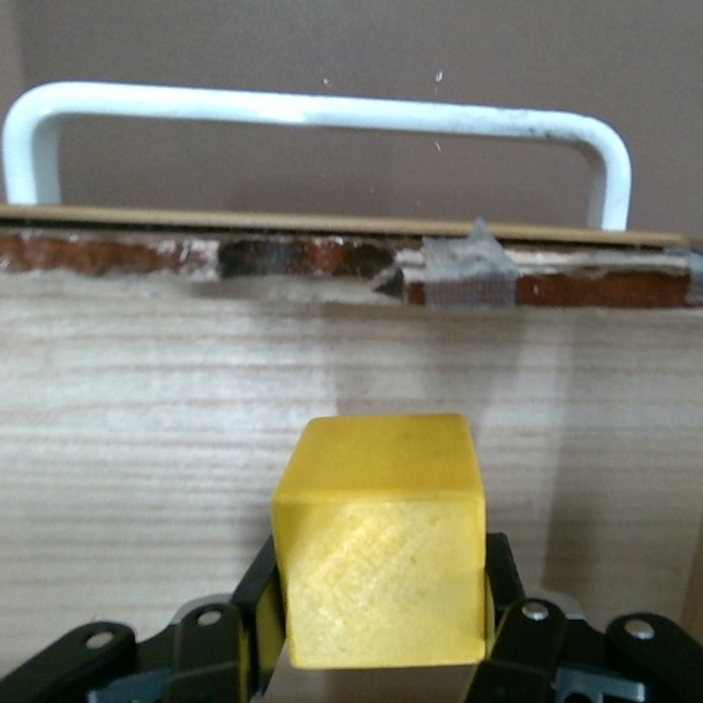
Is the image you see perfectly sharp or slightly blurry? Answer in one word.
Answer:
Blurry
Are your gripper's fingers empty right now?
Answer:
No, they are holding a yellow block.
Quick one: depth of the handle at pixel (318, 112)? Measure in meters.
Answer:
~0.146 m.
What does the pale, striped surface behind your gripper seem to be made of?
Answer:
It seems to be made of wood, judging by its grain.
Measure the width of the block at pixel (378, 541) from the image. Measure in meters.
Answer:
~0.050 m.
